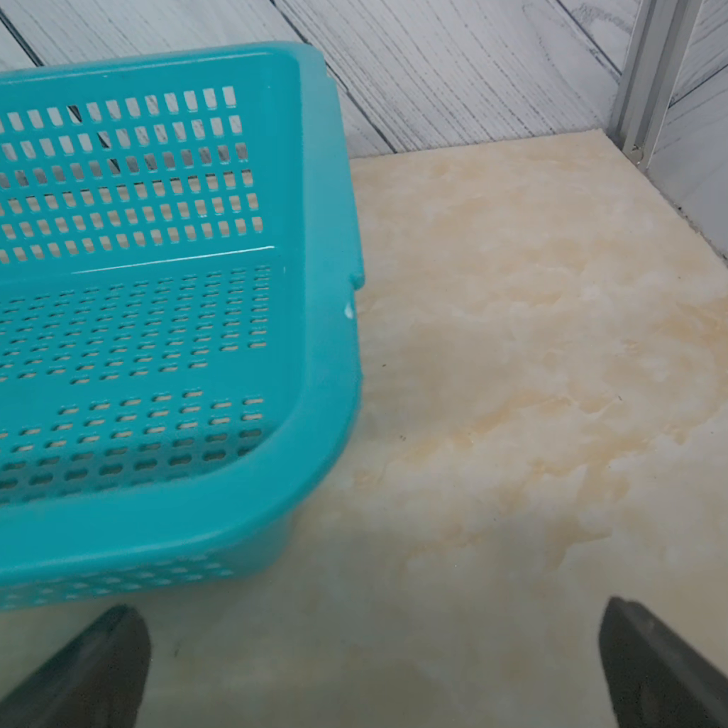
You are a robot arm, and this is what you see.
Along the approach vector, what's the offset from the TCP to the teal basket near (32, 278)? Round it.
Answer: To be level with the teal basket near (32, 278), the gripper must still advance 0.22 m.
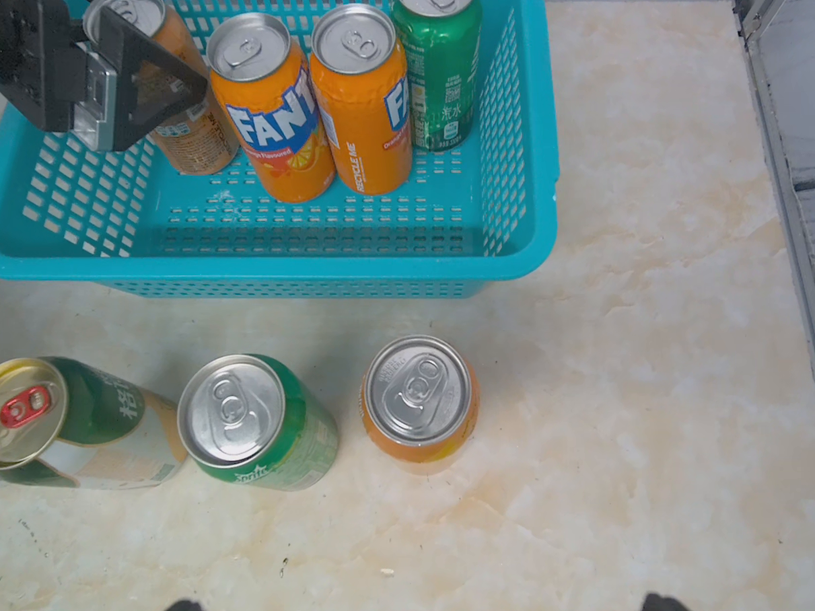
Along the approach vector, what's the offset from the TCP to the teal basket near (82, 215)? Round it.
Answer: To be level with the teal basket near (82, 215), the gripper must still advance 0.27 m.
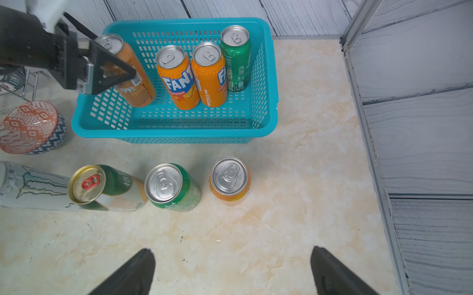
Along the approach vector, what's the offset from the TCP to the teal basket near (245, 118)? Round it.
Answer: To be level with the teal basket near (245, 118), the gripper must still advance 0.32 m.
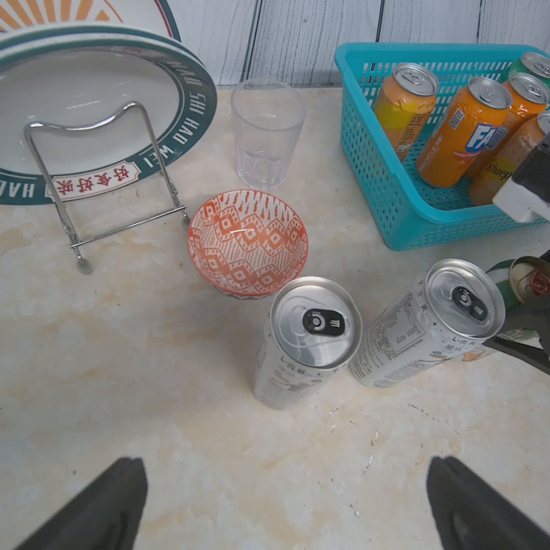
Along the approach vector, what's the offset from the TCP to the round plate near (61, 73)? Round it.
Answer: To be level with the round plate near (61, 73), the gripper must still advance 0.16 m.
